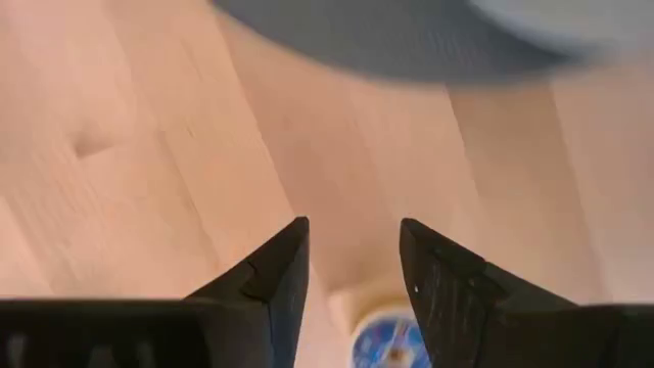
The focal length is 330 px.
I want to know how far pixel <93, 280> is from the camera. (in mm) Leave out the unit.
178
What distance separates pixel <290, 209> from pixel <93, 280> (mm)? Leave out the unit.
115
distance from camera to pixel <290, 209> (mm)? Leave out the unit.
168
Tell me the distance from the viewpoint to pixel <319, 75>. (in mm) Leave out the unit.
158
How far away from the viewer does pixel <149, 197> sit (mm)? Leave out the unit.
170
At what distance from the camera does pixel <19, 181> appear (mm)? Leave out the unit.
171
Let me know the depth of pixel <498, 184>. (in mm) Leave out the unit.
162
Report the depth value at pixel <435, 226>. (in mm) Leave out the unit.
166
